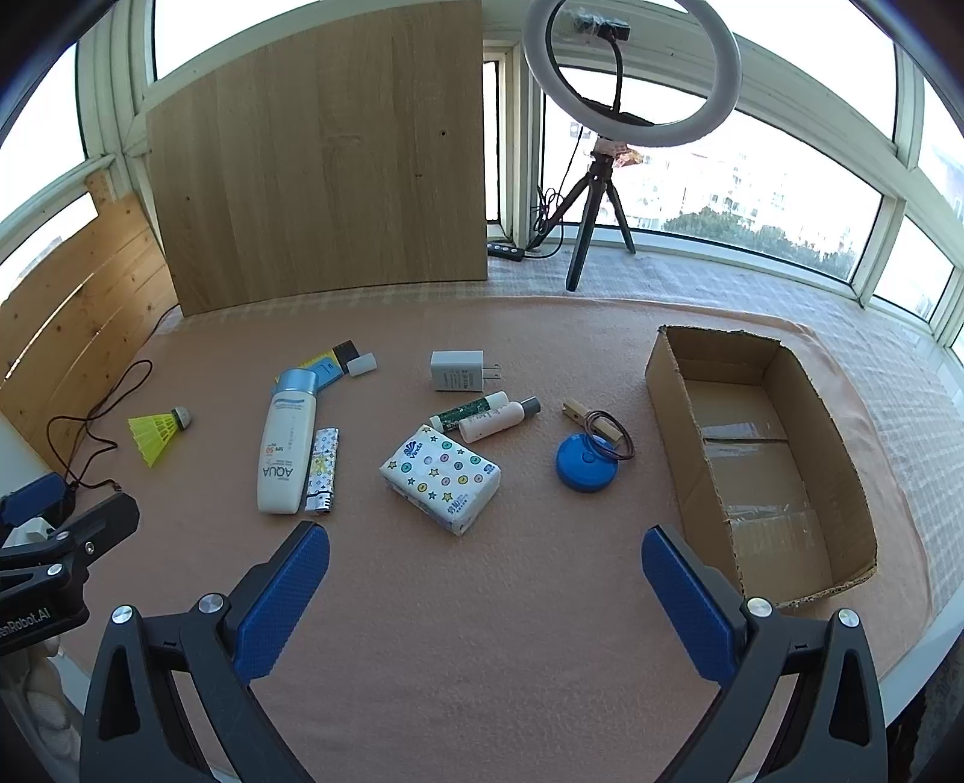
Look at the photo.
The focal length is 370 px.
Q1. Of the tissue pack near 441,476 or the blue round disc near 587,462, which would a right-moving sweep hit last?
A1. The blue round disc

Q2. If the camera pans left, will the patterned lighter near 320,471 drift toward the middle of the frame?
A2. Yes

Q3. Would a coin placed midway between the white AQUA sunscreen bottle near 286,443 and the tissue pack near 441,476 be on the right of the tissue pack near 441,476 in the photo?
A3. No

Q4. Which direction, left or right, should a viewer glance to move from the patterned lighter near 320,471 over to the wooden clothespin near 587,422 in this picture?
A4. Right

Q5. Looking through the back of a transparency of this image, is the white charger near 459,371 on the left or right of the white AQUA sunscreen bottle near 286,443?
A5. Left

